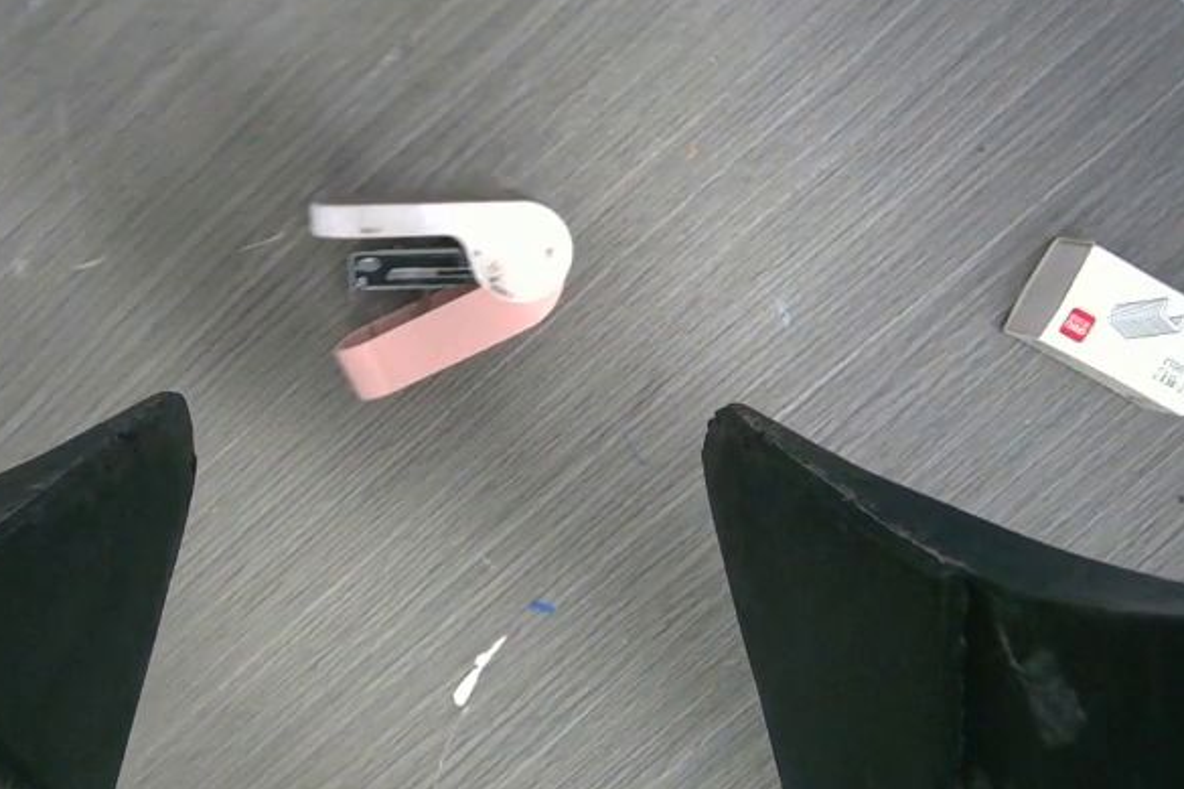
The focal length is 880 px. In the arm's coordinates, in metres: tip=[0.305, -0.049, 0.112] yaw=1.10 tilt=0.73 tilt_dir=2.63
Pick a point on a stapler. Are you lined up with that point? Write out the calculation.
Stapler: at (489, 276)
Where the gripper would land if it went straight down: (437, 343)
Offset right in the image ≈ 0.012 m
Offset up in the image ≈ 0.018 m
Image right, in the arm's axes = (cos(yaw), sin(yaw)) = (cos(1.10), sin(1.10)) = (0.454, 0.891)
Image up, in the arm's axes = (-sin(yaw), cos(yaw)) = (-0.891, 0.454)
Move = offset right · image right + offset up · image up = 0.012 · (0.454, 0.891) + 0.018 · (-0.891, 0.454) = (-0.011, 0.019) m
Goal = tip + move = (0.305, -0.049) + (-0.011, 0.019) = (0.294, -0.030) m
Distance to move = √((-0.011)² + 0.019²) = 0.022 m
Lined up (within 0.02 m)? 0.022 ≥ 0.02, so no
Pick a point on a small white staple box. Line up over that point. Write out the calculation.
Small white staple box: at (1097, 315)
Where the gripper would land if it went straight down: (437, 343)
Offset right in the image ≈ 0.187 m
Offset up in the image ≈ 0.005 m
Image right, in the arm's axes = (cos(yaw), sin(yaw)) = (cos(1.10), sin(1.10)) = (0.454, 0.891)
Image up, in the arm's axes = (-sin(yaw), cos(yaw)) = (-0.891, 0.454)
Move = offset right · image right + offset up · image up = 0.187 · (0.454, 0.891) + 0.005 · (-0.891, 0.454) = (0.080, 0.169) m
Goal = tip + move = (0.305, -0.049) + (0.080, 0.169) = (0.385, 0.120) m
Distance to move = √(0.080² + 0.169²) = 0.187 m
Lined up before moving (within 0.02 m)? 0.187 ≥ 0.02, so no
